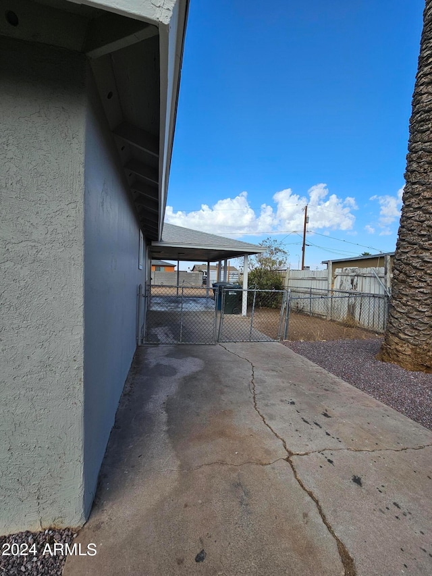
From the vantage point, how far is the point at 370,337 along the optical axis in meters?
8.24

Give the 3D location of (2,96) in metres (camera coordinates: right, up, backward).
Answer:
(-1.22, 1.09, -1.44)

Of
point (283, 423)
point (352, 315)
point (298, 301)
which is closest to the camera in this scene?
point (283, 423)

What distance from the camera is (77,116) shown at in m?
1.52

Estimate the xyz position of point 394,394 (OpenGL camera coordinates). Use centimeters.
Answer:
(290, -174, -410)

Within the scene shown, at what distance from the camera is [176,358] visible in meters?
5.52

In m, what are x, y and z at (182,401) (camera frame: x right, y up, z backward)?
(-0.48, -1.62, -3.61)

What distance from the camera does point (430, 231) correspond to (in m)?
4.80

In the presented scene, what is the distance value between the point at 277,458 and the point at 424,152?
235 inches

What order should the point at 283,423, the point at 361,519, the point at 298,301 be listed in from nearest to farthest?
the point at 361,519, the point at 283,423, the point at 298,301

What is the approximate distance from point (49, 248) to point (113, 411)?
2.25 metres

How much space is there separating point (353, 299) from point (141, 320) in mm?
8531

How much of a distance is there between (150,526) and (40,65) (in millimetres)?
3020

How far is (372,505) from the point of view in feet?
6.56

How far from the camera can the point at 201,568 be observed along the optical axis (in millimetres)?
1506

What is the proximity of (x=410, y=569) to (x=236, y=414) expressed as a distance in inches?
78.3

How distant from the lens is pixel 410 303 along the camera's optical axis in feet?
16.5

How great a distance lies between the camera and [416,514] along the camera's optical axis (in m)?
1.93

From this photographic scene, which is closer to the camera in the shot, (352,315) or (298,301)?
(352,315)

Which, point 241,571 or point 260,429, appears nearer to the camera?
point 241,571

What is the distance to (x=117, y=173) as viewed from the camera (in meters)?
2.89

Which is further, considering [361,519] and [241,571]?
[361,519]

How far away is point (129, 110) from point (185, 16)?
1065 mm
